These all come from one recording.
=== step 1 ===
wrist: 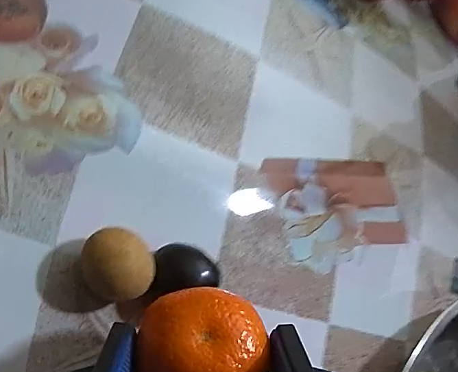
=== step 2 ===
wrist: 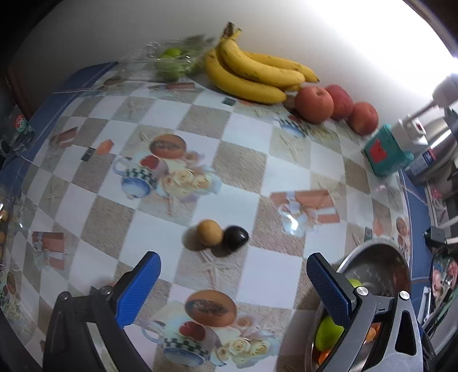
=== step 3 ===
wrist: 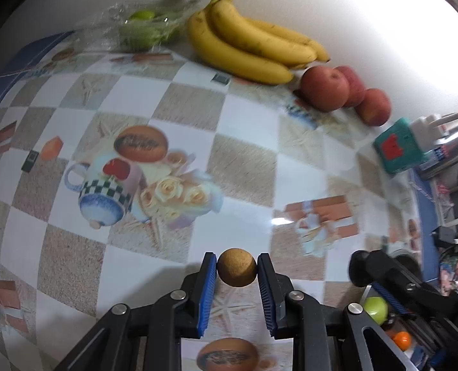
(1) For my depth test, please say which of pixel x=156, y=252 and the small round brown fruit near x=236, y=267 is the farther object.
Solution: Pixel x=156, y=252 is the farther one.
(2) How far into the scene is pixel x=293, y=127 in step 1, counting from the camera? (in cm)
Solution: Close to 21.6 centimeters.
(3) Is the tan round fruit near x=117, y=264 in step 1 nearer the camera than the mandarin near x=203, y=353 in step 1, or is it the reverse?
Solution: The mandarin is closer.
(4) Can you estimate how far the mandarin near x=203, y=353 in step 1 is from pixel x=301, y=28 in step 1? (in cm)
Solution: About 20.3 centimeters.
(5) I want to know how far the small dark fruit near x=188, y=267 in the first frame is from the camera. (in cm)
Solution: Approximately 14.9 centimeters.
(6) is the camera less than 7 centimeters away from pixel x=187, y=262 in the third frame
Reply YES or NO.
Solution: NO
